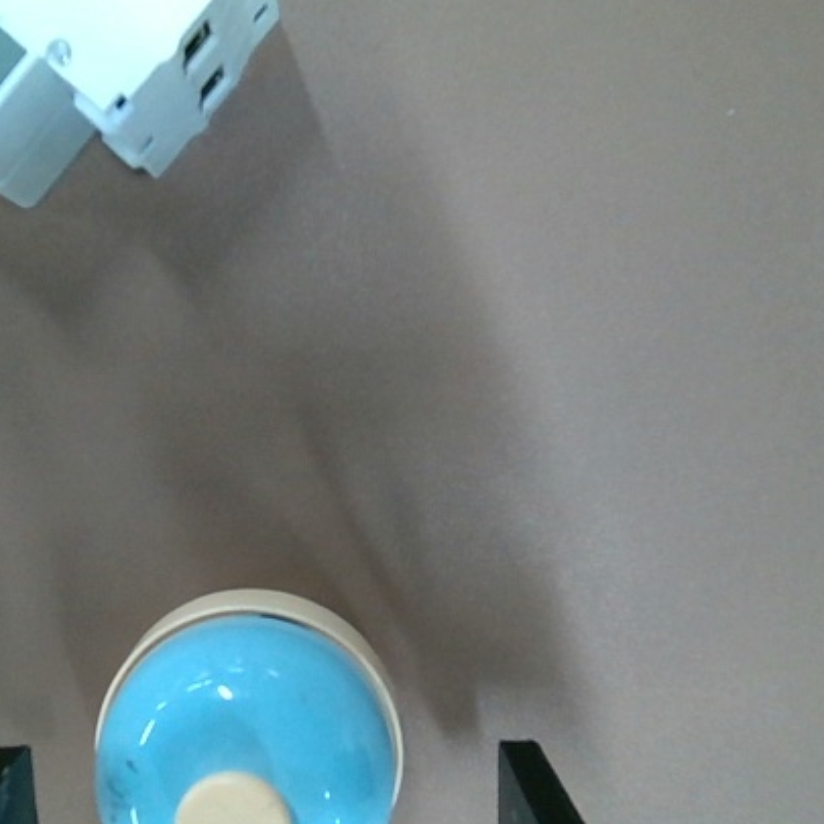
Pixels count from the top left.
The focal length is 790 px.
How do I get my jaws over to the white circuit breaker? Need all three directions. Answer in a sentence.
It's 4.2 cm to the left, 12.9 cm up and 1.9 cm back.
